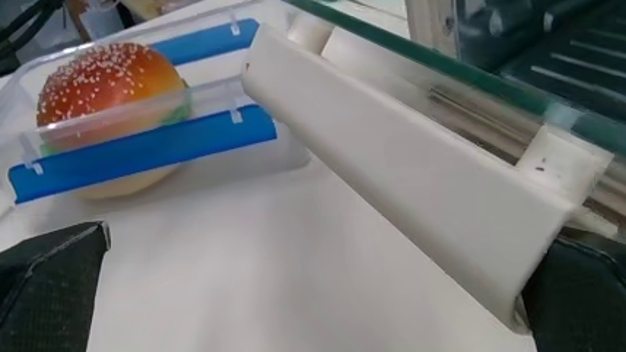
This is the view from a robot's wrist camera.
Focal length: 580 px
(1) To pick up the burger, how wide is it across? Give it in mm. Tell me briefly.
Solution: It measures about 85 millimeters.
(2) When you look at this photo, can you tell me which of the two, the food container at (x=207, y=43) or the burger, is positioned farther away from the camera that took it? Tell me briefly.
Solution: It's the food container.
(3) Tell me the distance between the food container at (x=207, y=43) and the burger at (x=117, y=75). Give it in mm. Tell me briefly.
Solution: Straight line: 111 millimeters.
